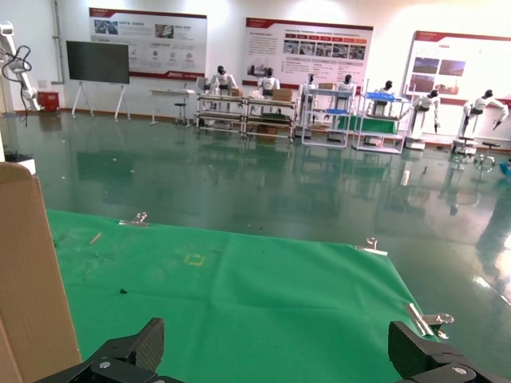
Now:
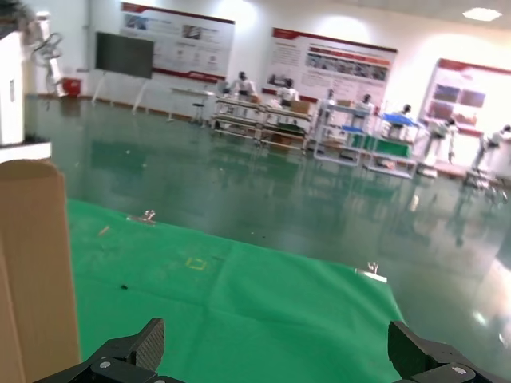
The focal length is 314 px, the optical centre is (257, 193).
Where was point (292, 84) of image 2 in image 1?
[272, 73]
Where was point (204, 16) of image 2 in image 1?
[175, 13]
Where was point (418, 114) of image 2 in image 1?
[400, 89]
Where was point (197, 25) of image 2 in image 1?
[169, 24]
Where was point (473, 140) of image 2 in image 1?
[456, 108]
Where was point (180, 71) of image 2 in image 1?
[158, 72]
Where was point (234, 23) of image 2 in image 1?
[206, 17]
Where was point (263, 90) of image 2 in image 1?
[243, 82]
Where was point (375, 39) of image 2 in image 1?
[350, 18]
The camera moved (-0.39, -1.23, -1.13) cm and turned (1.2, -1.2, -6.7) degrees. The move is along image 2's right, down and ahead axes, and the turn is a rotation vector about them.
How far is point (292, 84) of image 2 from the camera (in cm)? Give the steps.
In image 1: (272, 73)
Lens distortion: small
Without the rotation = (272, 73) rotated by (-1.2, 1.2, 6.7) degrees = (292, 83)
Shift in y = 83 - 84 = -1 px, too small to triangulate
Depth by eye: about 613.4 cm
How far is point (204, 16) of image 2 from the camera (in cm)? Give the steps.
In image 1: (175, 13)
Lens distortion: small
Without the rotation = (175, 13) rotated by (-1.2, 1.2, 6.7) degrees = (204, 15)
Shift in y = 15 - 16 = -1 px, too small to triangulate
Depth by eye: about 602.4 cm
